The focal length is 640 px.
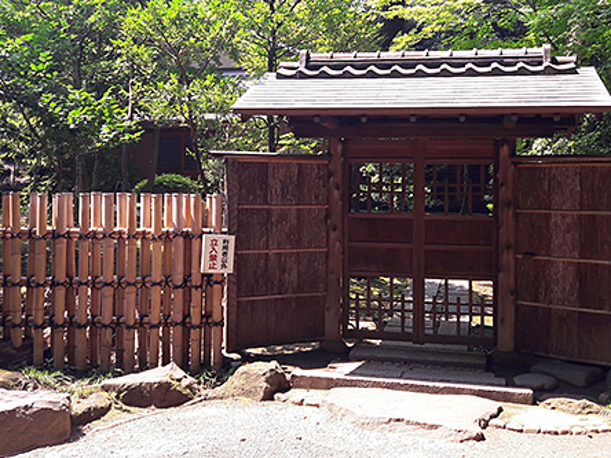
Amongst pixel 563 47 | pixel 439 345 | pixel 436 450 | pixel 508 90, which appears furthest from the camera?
pixel 563 47

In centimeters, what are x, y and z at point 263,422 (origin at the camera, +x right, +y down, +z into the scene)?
(-36, 167, 569)

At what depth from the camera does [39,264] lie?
7.02m

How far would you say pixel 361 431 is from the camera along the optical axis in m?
5.51

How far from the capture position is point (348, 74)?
7588mm

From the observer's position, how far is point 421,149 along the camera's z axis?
734cm

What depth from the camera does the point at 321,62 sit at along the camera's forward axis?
8014mm

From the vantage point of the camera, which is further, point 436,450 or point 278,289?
point 278,289

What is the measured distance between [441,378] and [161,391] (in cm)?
281

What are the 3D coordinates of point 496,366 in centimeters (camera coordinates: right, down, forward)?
(209, 150, 711)

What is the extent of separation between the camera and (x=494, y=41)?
12.0 meters

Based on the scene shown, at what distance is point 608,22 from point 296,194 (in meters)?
7.24

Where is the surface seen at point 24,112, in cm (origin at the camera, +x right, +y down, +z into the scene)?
(-515, -215, 1173)

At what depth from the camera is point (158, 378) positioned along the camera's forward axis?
624 centimetres

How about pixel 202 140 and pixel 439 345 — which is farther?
pixel 202 140

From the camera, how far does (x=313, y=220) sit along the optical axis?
7564 mm

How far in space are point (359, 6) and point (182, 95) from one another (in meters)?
4.97

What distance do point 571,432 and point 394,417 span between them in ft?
4.87

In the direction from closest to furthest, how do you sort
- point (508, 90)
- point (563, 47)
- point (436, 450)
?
point (436, 450) → point (508, 90) → point (563, 47)

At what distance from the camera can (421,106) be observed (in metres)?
6.47

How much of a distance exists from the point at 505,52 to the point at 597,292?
2.98 m

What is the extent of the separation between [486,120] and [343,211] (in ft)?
6.33

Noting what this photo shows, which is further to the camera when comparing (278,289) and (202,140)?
(202,140)
